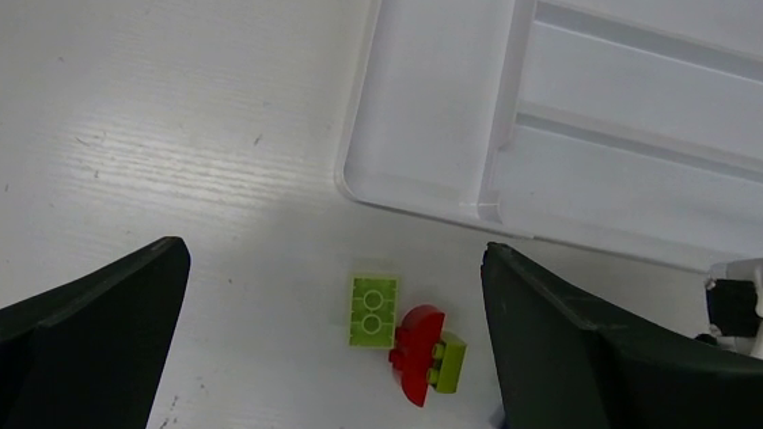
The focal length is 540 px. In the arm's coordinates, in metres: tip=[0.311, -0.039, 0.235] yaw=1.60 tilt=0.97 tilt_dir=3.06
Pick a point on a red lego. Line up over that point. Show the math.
Red lego: at (412, 357)
Where the gripper would land: (292, 239)
Gap right in the picture ≈ 0.077 m
Gap up in the picture ≈ -0.075 m
Picture right, in the arm's axes = (cos(yaw), sin(yaw)) = (cos(1.60), sin(1.60)) = (-0.029, 1.000)
Picture up, in the arm's axes = (-sin(yaw), cos(yaw)) = (-1.000, -0.029)
Move = gap right * picture right + gap up * picture up = 0.077 * (-0.029, 1.000) + (-0.075) * (-1.000, -0.029) = (0.073, 0.079) m
Target = tip + move = (0.311, -0.039) + (0.073, 0.079) = (0.384, 0.040) m
Distance to move = sqrt(0.073^2 + 0.079^2) = 0.108 m
Already lined up (within 0.02 m)? 0.108 >= 0.02, so no
